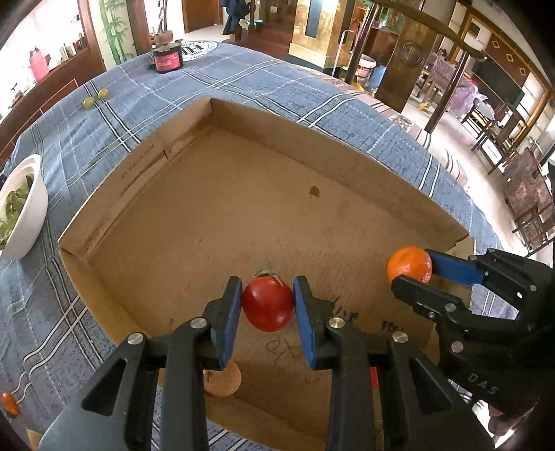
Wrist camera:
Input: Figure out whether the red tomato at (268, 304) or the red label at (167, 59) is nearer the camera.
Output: The red tomato is the nearer one.
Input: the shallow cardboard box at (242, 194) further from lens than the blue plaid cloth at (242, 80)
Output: no
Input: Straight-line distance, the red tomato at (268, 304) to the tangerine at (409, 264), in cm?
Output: Roughly 10.0 cm in a straight line.
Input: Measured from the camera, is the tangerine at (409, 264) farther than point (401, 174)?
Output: no
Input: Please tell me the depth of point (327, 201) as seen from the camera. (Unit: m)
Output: Maybe 0.179 m.
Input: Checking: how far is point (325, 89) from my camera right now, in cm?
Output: 26.0 cm.
